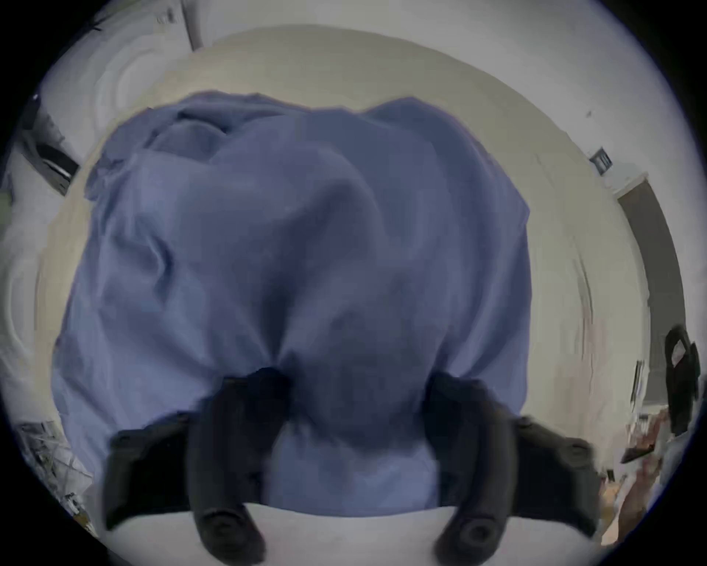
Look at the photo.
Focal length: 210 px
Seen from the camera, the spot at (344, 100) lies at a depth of 162 mm.
